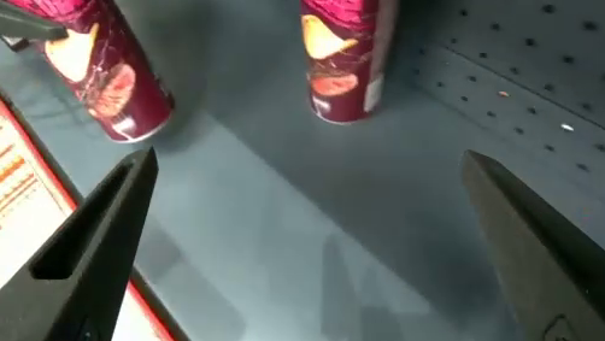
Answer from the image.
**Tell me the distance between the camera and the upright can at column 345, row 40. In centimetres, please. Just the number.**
28.0

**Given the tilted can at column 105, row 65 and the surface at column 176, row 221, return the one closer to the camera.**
tilted can at column 105, row 65

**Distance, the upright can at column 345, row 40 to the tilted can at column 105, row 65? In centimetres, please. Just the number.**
17.1

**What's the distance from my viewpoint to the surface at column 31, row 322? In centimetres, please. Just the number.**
6.4

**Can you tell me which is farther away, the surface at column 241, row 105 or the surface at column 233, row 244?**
surface at column 241, row 105

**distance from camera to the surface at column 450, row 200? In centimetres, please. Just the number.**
32.8

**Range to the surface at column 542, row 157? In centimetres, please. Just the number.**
34.7

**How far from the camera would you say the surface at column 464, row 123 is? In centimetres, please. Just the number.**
36.7

